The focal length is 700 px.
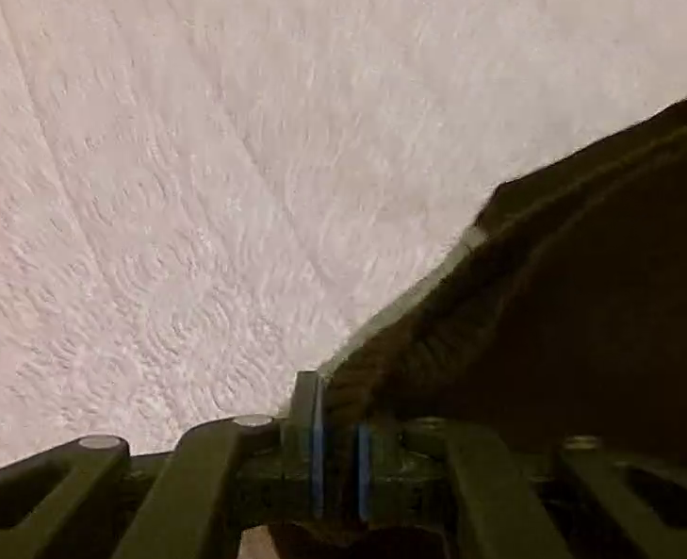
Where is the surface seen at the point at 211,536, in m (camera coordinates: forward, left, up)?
(0.076, 0.015, -0.030)

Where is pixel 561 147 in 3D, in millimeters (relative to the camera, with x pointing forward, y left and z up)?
(270, -89, 53)

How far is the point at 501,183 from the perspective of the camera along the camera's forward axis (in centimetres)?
26.2

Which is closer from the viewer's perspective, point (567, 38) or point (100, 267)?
point (100, 267)

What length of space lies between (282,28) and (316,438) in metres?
0.210

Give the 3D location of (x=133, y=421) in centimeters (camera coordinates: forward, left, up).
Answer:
(22.0, 7.0, -4.8)

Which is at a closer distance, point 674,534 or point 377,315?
point 674,534

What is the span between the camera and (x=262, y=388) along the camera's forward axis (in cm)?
22.9

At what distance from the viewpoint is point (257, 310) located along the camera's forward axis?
0.236 m

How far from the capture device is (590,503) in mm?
82

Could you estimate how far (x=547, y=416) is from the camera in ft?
0.689

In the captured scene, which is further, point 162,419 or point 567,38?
point 567,38

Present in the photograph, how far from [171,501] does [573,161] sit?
0.232m

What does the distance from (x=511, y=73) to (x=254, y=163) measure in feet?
0.378

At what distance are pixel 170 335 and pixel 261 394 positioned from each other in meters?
0.037

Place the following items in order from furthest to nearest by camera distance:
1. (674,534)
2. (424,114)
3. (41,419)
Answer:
(424,114) > (41,419) > (674,534)

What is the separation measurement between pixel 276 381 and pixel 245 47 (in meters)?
0.133

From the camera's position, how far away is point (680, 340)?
0.220 metres

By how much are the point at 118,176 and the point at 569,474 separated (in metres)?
0.204

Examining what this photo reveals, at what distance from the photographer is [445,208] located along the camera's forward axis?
10.09 inches

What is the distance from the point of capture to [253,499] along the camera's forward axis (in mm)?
100

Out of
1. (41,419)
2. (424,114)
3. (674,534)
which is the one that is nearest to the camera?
(674,534)

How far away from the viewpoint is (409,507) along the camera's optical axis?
0.099 meters
